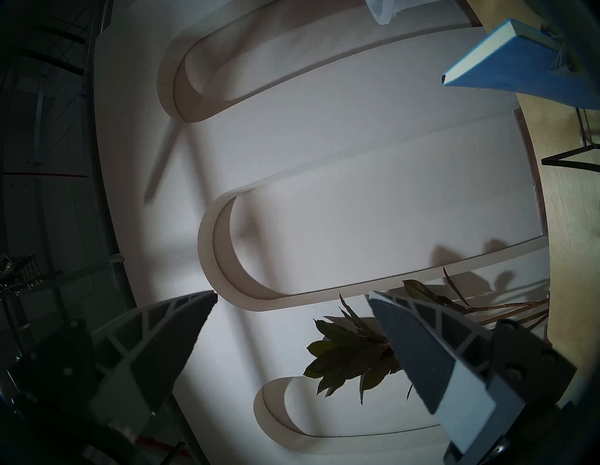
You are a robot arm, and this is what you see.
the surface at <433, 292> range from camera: 115 centimetres
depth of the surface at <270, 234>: 157 centimetres
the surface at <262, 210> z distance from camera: 157 centimetres
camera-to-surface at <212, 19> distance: 138 centimetres
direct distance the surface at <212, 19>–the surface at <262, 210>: 146 centimetres
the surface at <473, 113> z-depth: 103 centimetres
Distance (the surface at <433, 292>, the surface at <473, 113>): 98 centimetres
